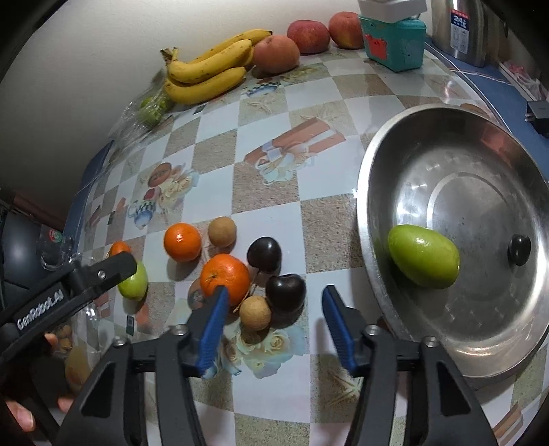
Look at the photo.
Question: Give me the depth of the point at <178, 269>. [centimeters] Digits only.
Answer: 20.1

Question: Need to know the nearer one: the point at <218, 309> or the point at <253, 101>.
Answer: point at <218, 309>

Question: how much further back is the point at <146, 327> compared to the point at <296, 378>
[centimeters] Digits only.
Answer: 6.1

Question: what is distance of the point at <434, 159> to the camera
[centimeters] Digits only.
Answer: 14.2

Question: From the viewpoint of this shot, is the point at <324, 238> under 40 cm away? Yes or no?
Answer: yes

